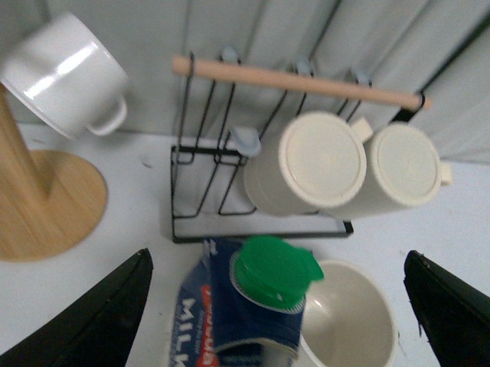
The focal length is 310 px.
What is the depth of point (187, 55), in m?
0.288
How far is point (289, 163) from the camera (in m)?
0.219
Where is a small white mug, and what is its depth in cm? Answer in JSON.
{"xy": [64, 73], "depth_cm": 20.8}
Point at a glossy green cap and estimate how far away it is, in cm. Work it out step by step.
Pixel: (276, 273)
Opposite edges: (241, 246), (306, 294)
Size in the image = sqrt((306 - 241)^2 + (294 - 246)^2) = 81 px
Physical size: about 3.0 cm
Depth = focal length * physical size / size in the image = 310 * 3.0 / 81 = 11.5 cm
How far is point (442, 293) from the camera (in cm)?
8.1
